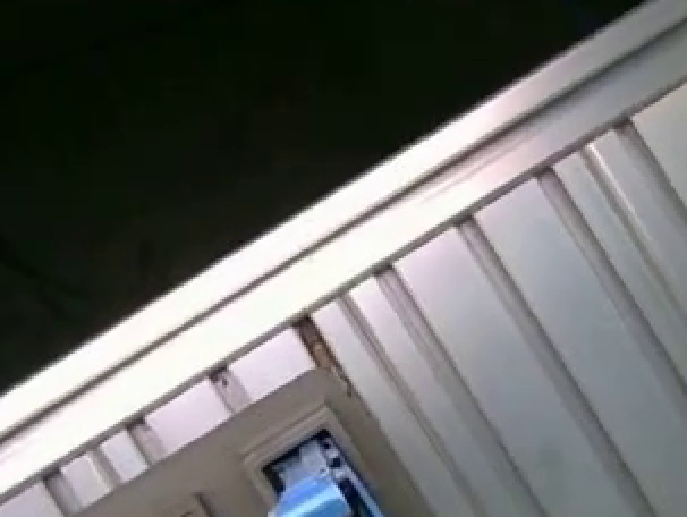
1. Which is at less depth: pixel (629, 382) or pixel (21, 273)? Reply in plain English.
In the depth comparison of pixel (629, 382) and pixel (21, 273), the closer one is pixel (629, 382).
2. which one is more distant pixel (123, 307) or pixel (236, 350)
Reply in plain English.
From the camera's viewpoint, the farther of pixel (123, 307) and pixel (236, 350) is pixel (123, 307).
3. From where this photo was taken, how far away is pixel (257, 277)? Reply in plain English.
The depth of pixel (257, 277) is 36.6 centimeters.
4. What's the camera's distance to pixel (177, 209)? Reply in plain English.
The photo places pixel (177, 209) at a depth of 117.8 centimeters.
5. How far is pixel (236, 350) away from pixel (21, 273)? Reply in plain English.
The Euclidean distance from pixel (236, 350) to pixel (21, 273) measures 87.4 centimeters.
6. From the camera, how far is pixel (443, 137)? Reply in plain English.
Along the camera's viewing axis, pixel (443, 137) is 37.6 centimeters out.
